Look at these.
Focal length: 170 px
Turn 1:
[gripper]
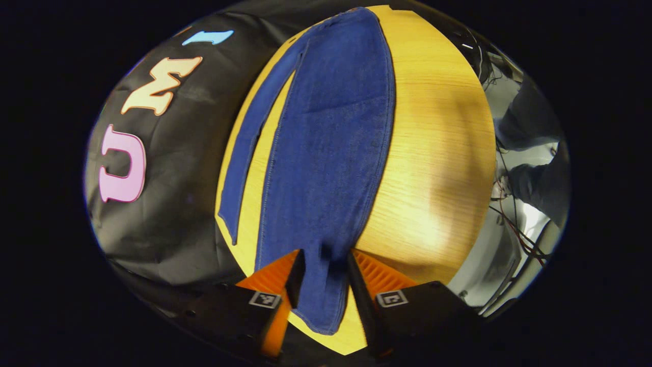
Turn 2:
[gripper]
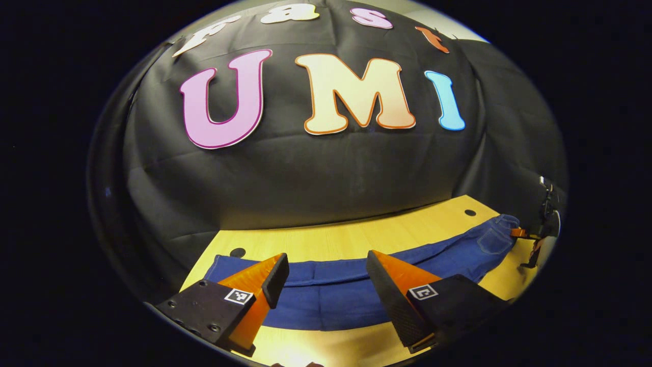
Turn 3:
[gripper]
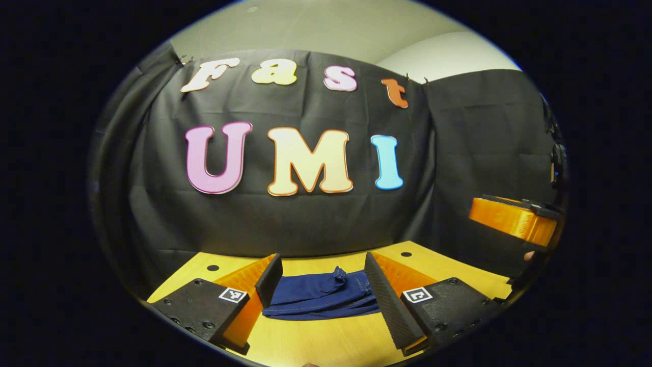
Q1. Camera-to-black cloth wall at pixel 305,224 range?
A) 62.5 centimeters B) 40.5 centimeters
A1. A) 62.5 centimeters

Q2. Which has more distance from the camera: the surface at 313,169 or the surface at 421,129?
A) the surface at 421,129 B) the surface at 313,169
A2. A) the surface at 421,129

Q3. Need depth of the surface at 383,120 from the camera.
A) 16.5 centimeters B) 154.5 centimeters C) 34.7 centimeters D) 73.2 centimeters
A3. D) 73.2 centimeters

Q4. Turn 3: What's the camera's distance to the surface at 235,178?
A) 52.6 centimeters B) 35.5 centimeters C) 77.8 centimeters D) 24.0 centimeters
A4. A) 52.6 centimeters

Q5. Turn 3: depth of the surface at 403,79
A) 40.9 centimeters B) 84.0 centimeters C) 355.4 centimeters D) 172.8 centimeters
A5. B) 84.0 centimeters

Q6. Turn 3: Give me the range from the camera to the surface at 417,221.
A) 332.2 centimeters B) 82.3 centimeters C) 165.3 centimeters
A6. B) 82.3 centimeters

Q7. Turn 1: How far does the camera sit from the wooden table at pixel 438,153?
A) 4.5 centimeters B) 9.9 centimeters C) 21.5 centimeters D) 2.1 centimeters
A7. B) 9.9 centimeters

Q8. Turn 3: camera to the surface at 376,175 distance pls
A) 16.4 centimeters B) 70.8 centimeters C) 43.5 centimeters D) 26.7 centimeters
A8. B) 70.8 centimeters

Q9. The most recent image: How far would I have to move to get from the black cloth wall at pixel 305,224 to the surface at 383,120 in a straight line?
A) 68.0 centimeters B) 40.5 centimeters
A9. A) 68.0 centimeters

